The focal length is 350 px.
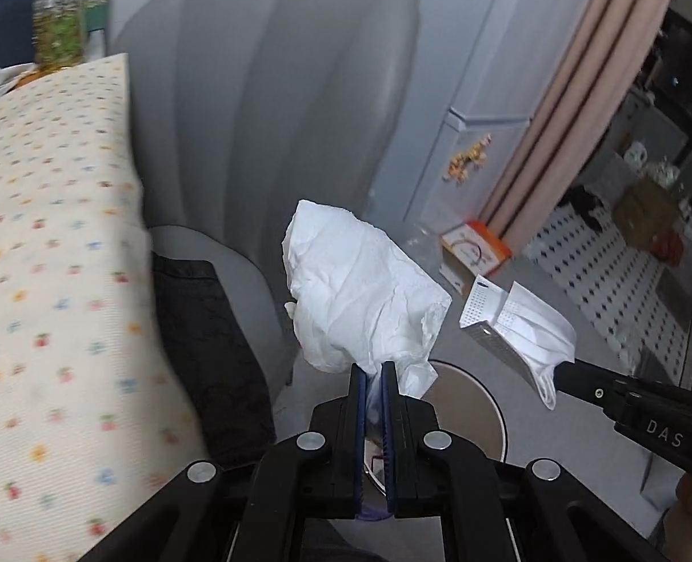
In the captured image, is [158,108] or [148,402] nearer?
[148,402]

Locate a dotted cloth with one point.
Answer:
(16, 273)

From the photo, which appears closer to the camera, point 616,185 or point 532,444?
point 532,444

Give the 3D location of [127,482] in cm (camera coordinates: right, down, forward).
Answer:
(-8.4, 7.5, 9.8)

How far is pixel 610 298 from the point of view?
1395mm

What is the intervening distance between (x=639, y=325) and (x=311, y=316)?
1.943 metres

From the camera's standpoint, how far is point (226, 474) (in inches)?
2.79

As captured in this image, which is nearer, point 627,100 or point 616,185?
point 627,100

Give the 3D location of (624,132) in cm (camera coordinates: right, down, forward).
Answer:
(196.7, -108.4, 174.9)

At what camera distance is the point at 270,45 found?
0.373 m

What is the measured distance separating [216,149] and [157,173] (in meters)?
0.121

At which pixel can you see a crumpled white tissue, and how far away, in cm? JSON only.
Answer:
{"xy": [359, 301], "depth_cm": 13.4}

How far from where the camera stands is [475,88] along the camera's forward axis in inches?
27.71

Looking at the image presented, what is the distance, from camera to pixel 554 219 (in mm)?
1720

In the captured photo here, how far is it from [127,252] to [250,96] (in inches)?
12.92

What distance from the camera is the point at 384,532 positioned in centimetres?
68.6

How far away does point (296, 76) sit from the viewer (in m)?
0.364

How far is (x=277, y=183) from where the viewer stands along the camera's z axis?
435 millimetres

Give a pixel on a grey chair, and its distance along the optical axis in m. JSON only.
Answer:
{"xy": [279, 107], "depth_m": 0.392}

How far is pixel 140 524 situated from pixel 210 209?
0.553 m

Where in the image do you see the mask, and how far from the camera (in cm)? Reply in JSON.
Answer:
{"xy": [519, 330], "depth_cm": 20.1}
